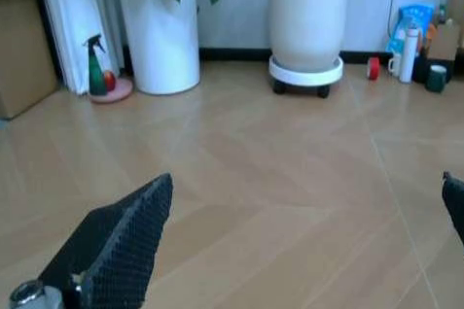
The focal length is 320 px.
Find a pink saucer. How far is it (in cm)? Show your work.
Pixel: (124, 88)
Endpoints: (96, 103), (131, 82)
Size in the image = sqrt((131 - 96)^2 + (103 - 82)^2) = 41 px
True size: about 20.0 cm
Distance from the camera = focal length * true size / size in the image = 320 * 20.0 / 41 = 156.1 cm
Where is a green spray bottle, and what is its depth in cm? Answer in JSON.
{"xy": [97, 88], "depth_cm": 156.9}
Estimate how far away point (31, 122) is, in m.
1.402
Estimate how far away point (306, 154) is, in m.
1.213
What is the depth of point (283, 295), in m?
0.755
